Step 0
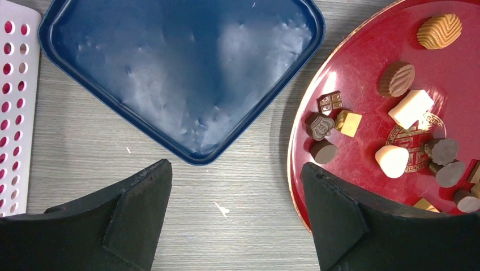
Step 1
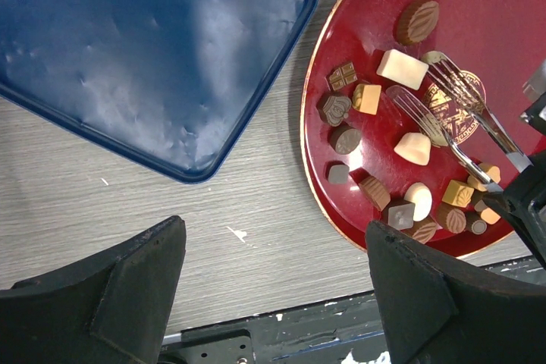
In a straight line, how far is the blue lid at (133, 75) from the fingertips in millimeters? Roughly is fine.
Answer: Roughly 166 millimetres.
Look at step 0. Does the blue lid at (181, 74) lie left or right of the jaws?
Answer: Left, that's it.
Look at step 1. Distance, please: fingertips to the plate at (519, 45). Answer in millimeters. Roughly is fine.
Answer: Around 295 millimetres, I'd say.
